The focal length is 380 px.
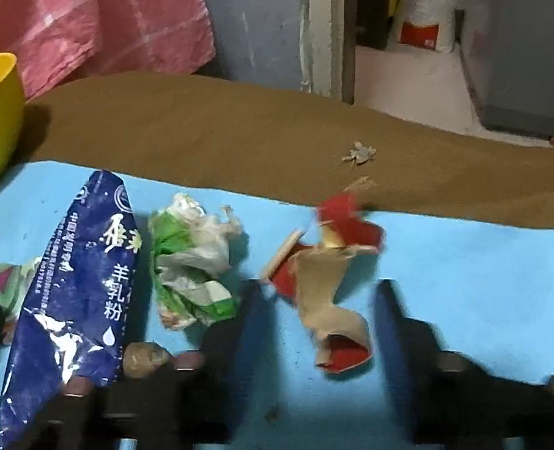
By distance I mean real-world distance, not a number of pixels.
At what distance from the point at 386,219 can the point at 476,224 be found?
0.034 meters

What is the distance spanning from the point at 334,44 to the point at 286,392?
57.4 cm

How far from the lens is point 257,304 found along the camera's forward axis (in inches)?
4.35

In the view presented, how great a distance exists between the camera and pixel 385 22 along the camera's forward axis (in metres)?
1.204

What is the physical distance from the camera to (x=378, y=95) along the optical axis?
3.554 ft

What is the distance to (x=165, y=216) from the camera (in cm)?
13.9

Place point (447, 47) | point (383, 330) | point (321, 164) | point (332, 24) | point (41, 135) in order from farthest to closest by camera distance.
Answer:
point (447, 47) → point (332, 24) → point (41, 135) → point (321, 164) → point (383, 330)

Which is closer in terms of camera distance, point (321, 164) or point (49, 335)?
point (49, 335)

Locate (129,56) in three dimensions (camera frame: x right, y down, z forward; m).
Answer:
(-0.200, -0.217, 0.436)

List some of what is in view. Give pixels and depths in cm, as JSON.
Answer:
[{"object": "blue foil packet", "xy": [79, 293], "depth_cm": 12.3}, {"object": "tiny scrap", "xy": [359, 154], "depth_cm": 15.9}, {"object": "brown cloth", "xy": [257, 128], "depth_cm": 18.3}]

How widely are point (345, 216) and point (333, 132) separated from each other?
6.4cm

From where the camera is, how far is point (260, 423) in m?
0.112

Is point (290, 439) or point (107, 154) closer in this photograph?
point (290, 439)

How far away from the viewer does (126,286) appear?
131mm

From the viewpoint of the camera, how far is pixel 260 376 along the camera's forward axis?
0.401 ft

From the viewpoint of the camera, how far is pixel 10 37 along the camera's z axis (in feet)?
0.885

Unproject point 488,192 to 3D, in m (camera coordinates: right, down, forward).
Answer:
(0.084, -0.012, 0.133)

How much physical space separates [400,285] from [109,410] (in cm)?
9.7
